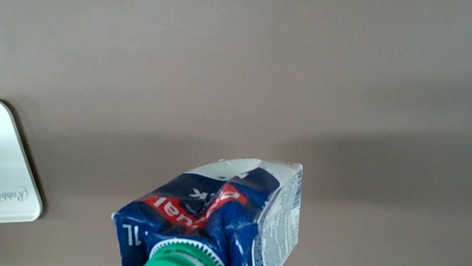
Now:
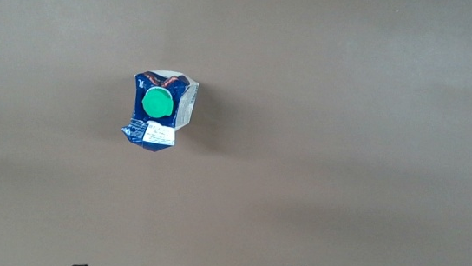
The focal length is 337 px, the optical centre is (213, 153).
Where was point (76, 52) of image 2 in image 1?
[169, 103]
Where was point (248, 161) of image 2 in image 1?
[395, 204]
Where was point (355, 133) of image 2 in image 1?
out of view
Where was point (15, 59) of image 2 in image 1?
[107, 120]
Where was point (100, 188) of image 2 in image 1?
hidden
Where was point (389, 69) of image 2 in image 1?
out of view
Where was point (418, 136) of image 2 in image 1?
out of view
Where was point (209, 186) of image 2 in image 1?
[344, 237]
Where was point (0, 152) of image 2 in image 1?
[108, 216]
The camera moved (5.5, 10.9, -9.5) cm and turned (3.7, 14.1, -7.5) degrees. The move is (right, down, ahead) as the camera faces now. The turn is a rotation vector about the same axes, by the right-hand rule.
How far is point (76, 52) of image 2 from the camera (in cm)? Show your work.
Match in image 1: (169, 103)
Lens distortion: small
Without the rotation = (169, 103) rotated by (-3.7, -14.1, 7.5) degrees = (87, 111)
Parallax in y = 111 - 52 = 59 px
Pixels from centre = 111 - 153 = -42 px
Depth = (focal length * move down - pixels from centre * move ahead) / parallax = (337 * 10.9 - (-42) * (-9.5)) / 59 = (3673.3 - 399) / 59 = 3274.3 / 59 = 55.5 cm
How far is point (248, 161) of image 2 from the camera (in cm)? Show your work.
Match in image 1: (395, 204)
Lens distortion: small
Without the rotation = (395, 204) rotated by (-3.7, -14.1, 7.5) degrees = (292, 237)
Parallax in y = 237 - 161 = 76 px
Pixels from centre = 237 - 153 = 84 px
Depth = (focal length * move down - pixels from centre * move ahead) / parallax = (337 * 10.9 - 84 * (-9.5)) / 76 = (3673.3 - (-798)) / 76 = 4471.3 / 76 = 58.8 cm
